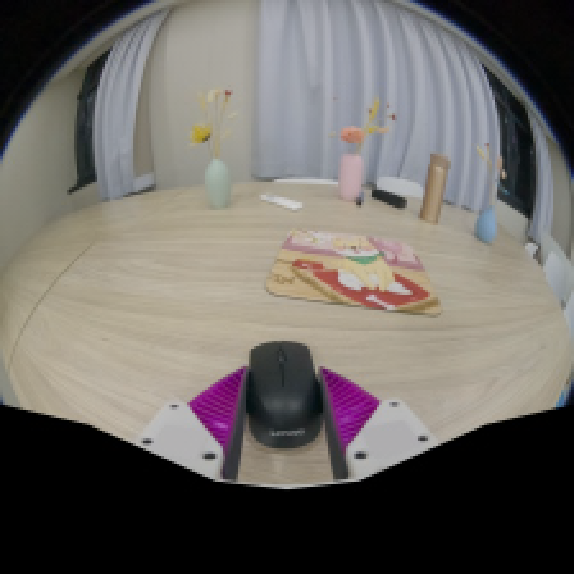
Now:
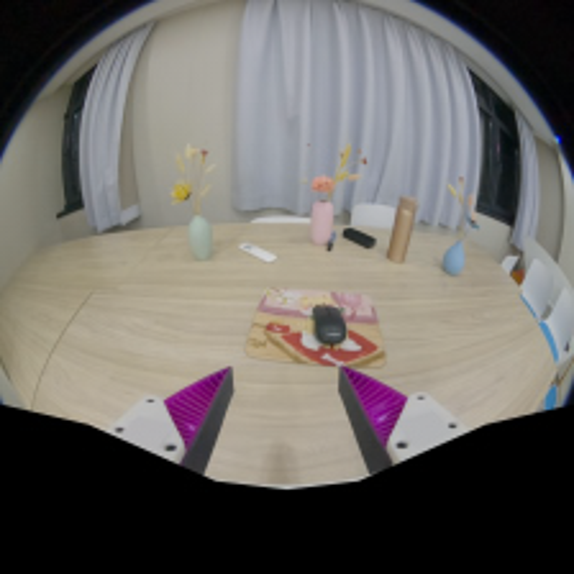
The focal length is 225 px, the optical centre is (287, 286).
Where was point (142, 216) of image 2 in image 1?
[156, 185]
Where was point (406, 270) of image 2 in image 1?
[441, 230]
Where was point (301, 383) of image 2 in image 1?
[342, 327]
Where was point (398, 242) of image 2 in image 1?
[432, 200]
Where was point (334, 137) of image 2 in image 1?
[358, 107]
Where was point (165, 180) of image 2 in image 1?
[182, 148]
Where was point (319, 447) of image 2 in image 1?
hidden
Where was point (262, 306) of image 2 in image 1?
[288, 244]
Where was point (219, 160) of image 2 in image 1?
[239, 127]
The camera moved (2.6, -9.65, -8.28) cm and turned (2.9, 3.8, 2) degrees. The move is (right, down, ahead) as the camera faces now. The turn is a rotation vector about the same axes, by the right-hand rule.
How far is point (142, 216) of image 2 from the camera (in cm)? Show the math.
Match in image 1: (156, 185)
Lens distortion: too large to triangulate
Depth ~ 121.7 cm
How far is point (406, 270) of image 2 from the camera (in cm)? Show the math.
Match in image 1: (441, 230)
Lens distortion: too large to triangulate
Depth ~ 63.3 cm
